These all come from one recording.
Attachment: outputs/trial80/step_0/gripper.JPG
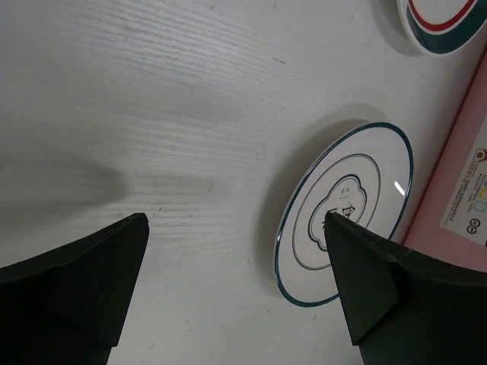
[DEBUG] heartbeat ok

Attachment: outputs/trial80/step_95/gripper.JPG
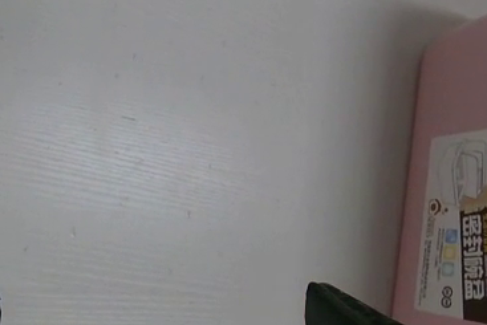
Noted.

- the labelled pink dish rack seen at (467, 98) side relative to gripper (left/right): Right.
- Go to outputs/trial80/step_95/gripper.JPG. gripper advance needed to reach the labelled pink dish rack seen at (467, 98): 0.27 m.
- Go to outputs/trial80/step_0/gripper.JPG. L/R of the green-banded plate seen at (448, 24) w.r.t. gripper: Right.
